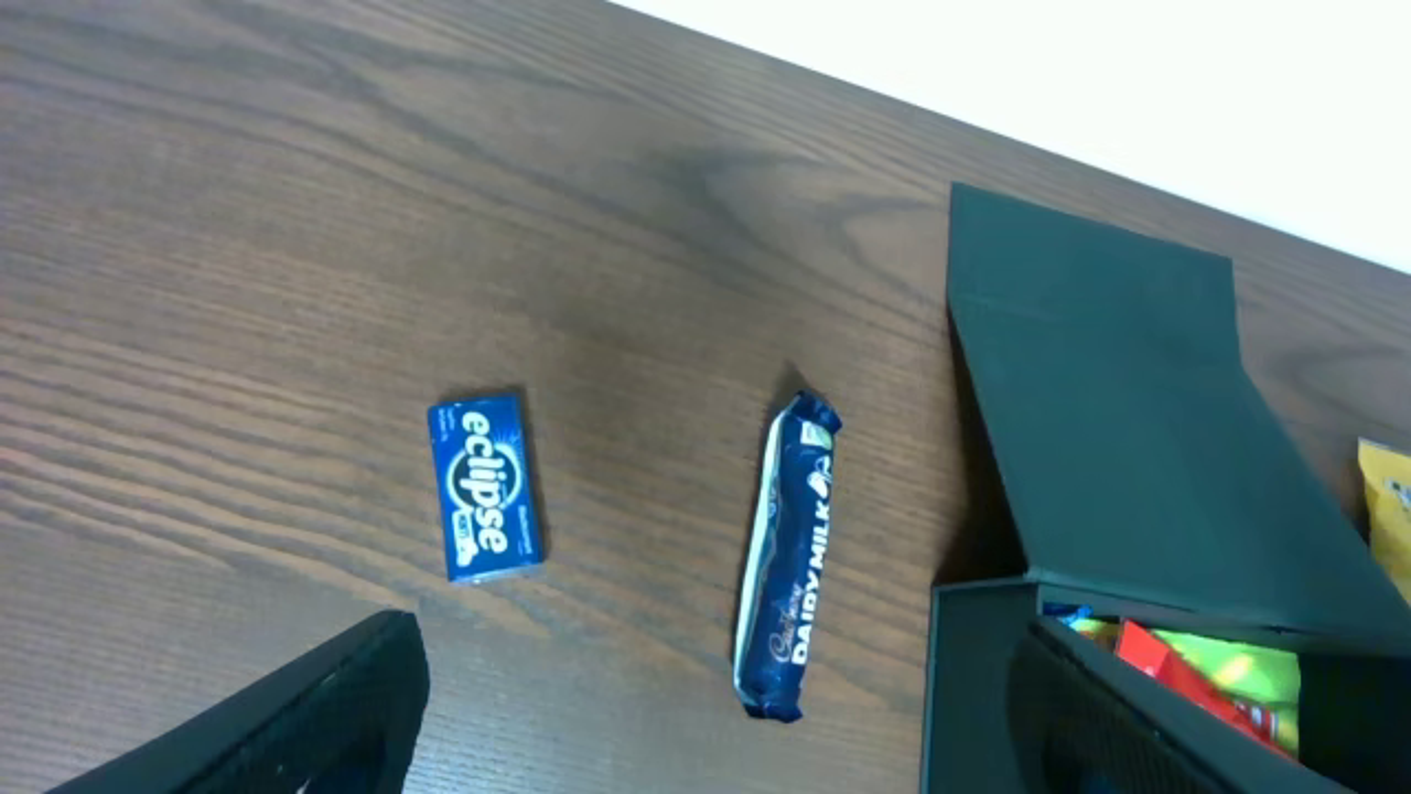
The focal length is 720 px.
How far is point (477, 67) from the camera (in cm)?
39.0
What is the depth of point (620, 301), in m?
0.368
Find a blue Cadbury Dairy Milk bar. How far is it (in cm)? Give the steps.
Pixel: (772, 629)
Edge pixels: (761, 718), (810, 393)
Apparent size = sqrt((810 - 761)^2 + (718 - 393)^2) = 329 px
Actual size ≈ 14.9 cm
Distance = focal length * actual size / apparent size = 720 * 14.9 / 329 = 32.6 cm
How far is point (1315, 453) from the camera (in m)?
0.438
